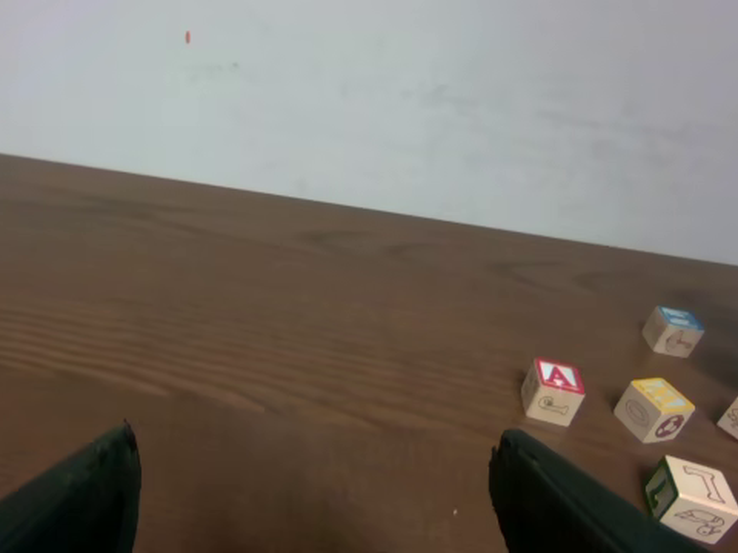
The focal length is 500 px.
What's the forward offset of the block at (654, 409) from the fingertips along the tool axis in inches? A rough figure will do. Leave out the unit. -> 7
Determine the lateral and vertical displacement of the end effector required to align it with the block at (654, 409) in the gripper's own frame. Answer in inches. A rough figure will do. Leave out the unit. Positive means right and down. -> (+9, +6)
